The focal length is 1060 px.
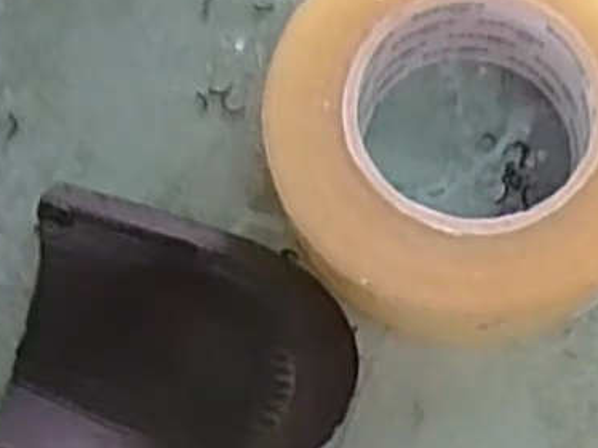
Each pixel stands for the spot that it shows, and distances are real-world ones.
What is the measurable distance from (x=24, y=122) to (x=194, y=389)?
129 mm

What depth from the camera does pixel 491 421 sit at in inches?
13.71

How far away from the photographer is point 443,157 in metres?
0.375

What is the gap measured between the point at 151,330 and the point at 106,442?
0.036 metres

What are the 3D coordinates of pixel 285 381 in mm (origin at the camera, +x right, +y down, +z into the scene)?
(-4, 50, 339)

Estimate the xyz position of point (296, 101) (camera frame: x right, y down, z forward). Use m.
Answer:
(-0.001, -0.038, 0.332)

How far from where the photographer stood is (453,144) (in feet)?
1.235

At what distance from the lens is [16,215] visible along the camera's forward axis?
0.381 m

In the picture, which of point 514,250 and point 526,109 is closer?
point 514,250

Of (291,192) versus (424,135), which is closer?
(291,192)

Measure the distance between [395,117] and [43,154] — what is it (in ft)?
0.422

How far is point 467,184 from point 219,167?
0.089 metres

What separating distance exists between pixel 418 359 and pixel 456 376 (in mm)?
14

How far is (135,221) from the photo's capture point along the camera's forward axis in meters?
0.346

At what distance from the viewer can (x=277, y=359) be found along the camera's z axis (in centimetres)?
34.0

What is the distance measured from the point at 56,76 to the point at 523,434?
214mm

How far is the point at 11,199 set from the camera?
1.261ft

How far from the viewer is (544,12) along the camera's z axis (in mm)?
333

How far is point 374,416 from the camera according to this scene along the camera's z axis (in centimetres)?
35.2

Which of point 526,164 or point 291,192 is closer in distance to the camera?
point 291,192

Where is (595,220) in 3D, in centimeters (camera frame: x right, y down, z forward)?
(8.9, -0.1, 31.4)
